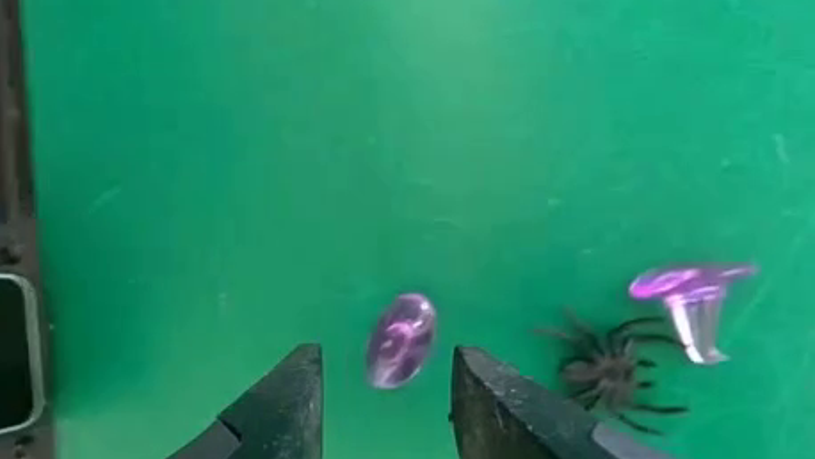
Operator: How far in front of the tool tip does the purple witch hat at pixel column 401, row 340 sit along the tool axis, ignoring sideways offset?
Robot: About 2.8cm.
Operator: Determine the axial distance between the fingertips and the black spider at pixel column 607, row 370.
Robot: About 1.8cm.
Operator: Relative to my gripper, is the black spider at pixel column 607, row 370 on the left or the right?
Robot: Right.
